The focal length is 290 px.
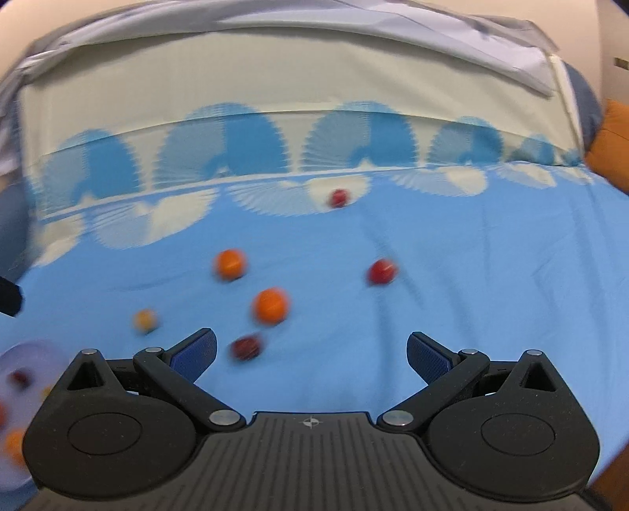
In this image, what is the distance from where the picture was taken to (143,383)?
77 mm

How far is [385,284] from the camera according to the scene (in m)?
0.331

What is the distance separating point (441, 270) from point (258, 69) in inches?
19.34

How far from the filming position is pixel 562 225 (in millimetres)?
417

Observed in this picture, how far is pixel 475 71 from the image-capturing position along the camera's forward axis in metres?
0.552

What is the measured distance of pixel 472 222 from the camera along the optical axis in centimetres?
43.1

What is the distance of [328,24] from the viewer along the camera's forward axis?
0.447 m

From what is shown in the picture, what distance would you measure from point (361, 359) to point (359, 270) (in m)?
0.129

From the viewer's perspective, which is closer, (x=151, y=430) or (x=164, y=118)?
(x=151, y=430)

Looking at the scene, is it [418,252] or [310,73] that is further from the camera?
[310,73]

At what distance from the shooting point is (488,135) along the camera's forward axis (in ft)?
2.054

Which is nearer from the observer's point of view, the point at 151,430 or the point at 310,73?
the point at 151,430

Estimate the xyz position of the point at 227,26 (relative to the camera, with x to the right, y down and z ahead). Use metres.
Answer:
(-0.168, -0.463, 0.416)

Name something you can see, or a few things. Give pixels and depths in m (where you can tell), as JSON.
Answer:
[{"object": "small yellow fruit", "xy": [144, 320], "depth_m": 0.285}, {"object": "dark red fruit", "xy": [247, 347], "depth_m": 0.254}, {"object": "orange fruit", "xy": [271, 305], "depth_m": 0.287}, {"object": "orange cushion", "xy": [611, 141]}]

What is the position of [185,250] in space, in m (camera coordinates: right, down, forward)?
(-0.190, -0.020, 0.410)

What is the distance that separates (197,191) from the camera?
54.1cm

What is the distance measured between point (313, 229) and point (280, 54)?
372 millimetres

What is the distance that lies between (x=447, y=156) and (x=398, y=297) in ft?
1.673
